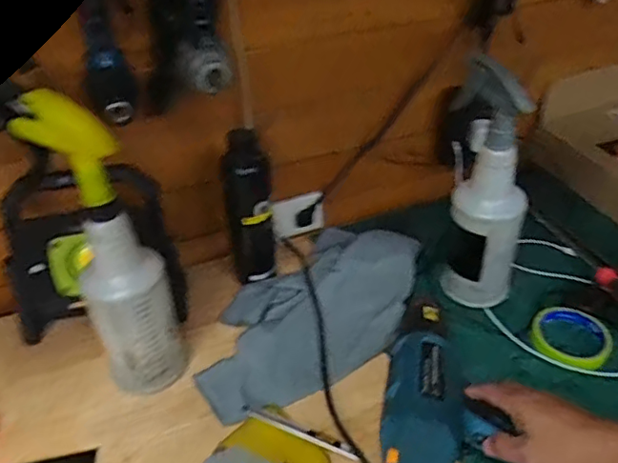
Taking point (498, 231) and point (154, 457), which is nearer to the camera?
point (154, 457)

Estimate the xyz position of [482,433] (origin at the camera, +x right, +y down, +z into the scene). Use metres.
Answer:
(0.165, 0.194, 0.523)

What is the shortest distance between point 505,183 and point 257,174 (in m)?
0.288

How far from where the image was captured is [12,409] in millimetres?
611

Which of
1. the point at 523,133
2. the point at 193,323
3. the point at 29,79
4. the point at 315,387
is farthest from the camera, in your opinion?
the point at 523,133

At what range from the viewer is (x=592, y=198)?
0.861m

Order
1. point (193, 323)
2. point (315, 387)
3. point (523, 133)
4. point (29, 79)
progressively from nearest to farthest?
point (29, 79), point (315, 387), point (193, 323), point (523, 133)

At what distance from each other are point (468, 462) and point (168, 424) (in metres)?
0.315

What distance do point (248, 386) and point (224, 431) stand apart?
0.193 ft

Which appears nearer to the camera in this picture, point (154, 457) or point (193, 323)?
point (154, 457)

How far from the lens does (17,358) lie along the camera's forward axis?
662 millimetres

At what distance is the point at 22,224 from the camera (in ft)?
2.103

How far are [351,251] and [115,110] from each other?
0.386 meters

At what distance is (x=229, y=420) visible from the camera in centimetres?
59.9

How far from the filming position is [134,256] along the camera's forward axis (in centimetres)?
54.3

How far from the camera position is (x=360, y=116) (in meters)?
0.849

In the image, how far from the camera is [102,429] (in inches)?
23.36

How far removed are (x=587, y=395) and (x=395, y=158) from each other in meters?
0.439

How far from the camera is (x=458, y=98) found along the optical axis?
2.571ft

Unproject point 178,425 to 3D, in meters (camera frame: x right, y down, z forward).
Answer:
(-0.140, 0.209, 0.593)

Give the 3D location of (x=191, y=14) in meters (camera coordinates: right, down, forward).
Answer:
(-0.123, -0.227, 0.577)

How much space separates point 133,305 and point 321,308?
0.256 m

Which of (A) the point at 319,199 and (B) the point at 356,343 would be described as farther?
(A) the point at 319,199
